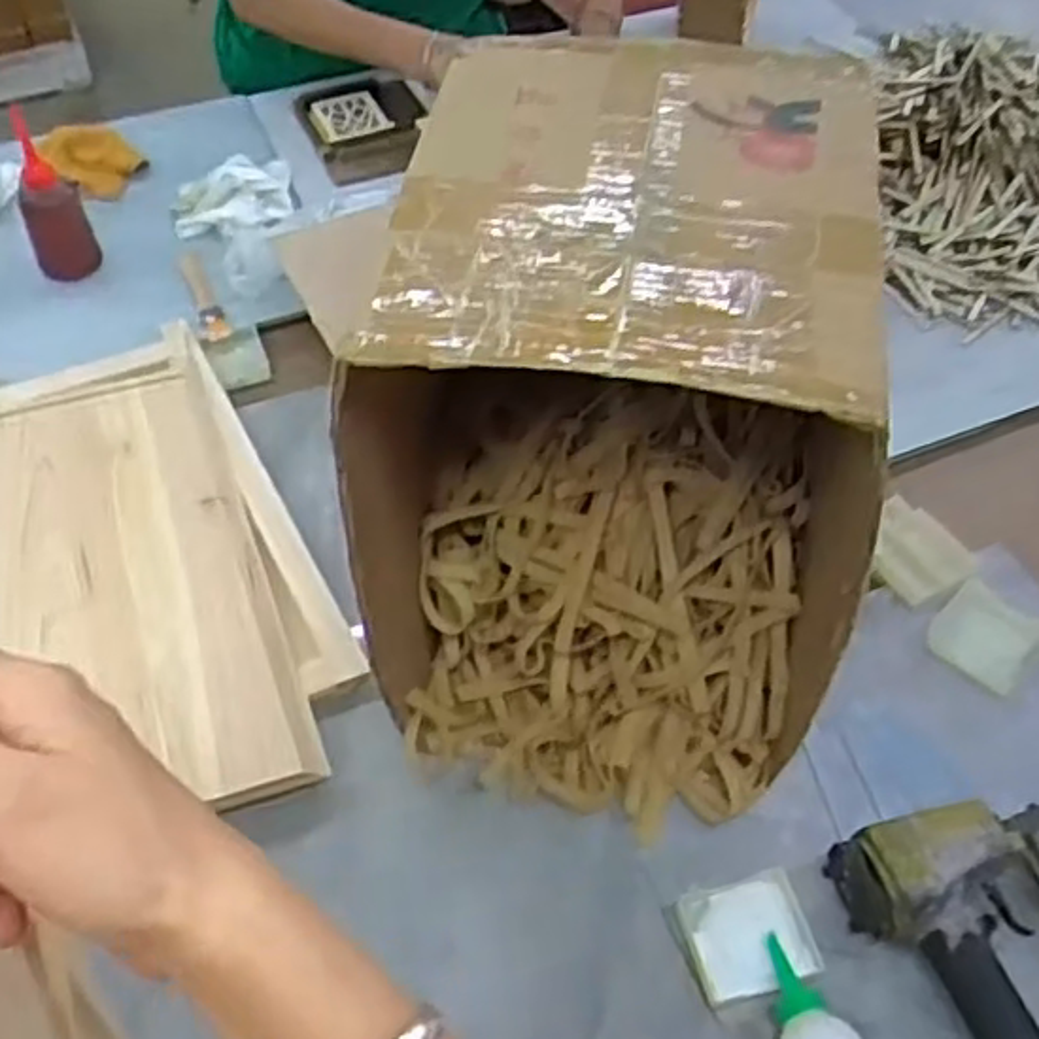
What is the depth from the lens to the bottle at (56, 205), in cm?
109.7
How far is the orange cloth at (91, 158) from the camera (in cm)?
123.8
